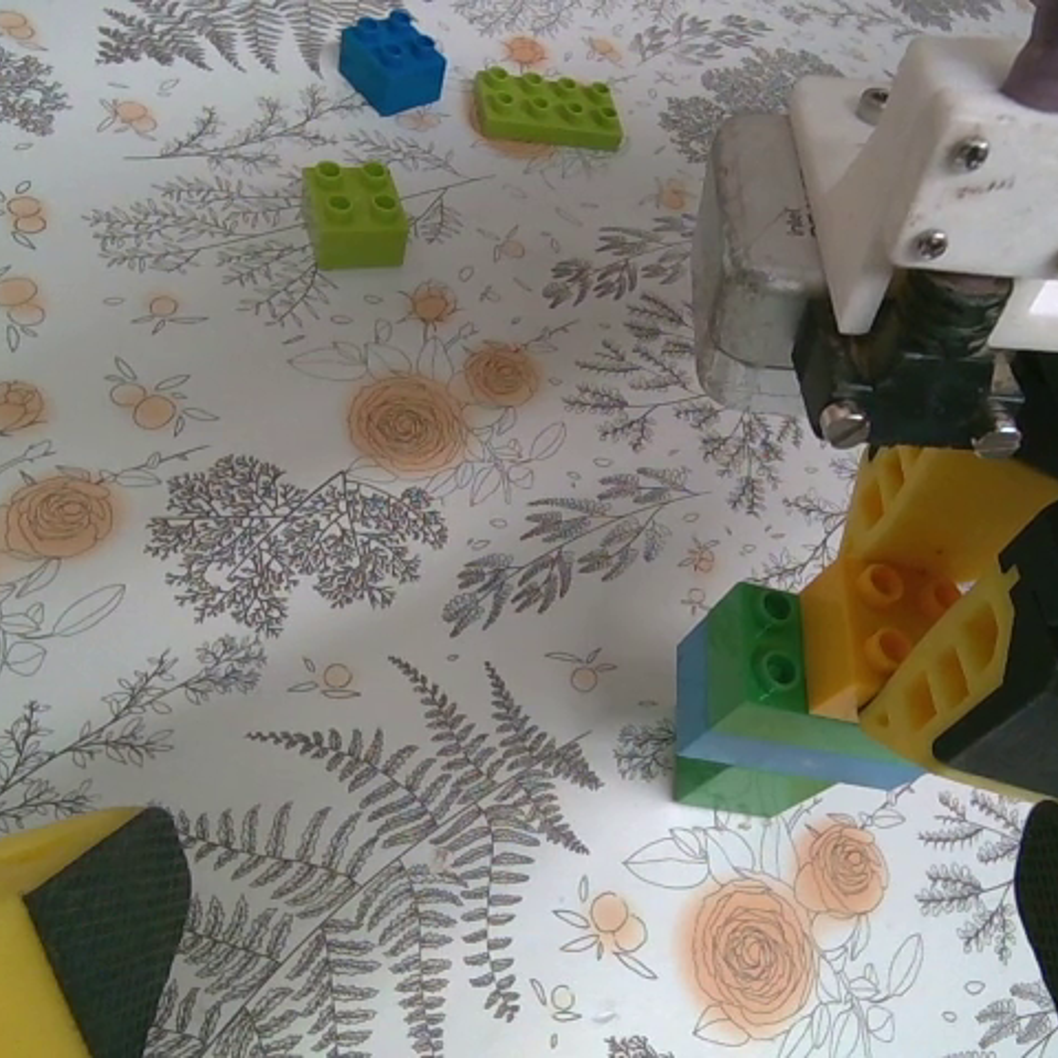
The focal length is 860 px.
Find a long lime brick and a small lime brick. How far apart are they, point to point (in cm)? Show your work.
Long lime brick: at (547, 106), depth ≈ 37.4 cm
Small lime brick: at (355, 214), depth ≈ 30.2 cm
Gap across the image ≈ 9.8 cm
Depth gap = 37.4 - 30.2 = 7.2 cm
Distance = √(gap across the image² + depth gap²) = √(9.8² + 7.2²) = 12.2 cm
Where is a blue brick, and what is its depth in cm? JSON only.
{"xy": [391, 58], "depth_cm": 34.3}
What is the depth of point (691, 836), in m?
0.252
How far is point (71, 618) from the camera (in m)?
0.229
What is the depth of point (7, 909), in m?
0.068
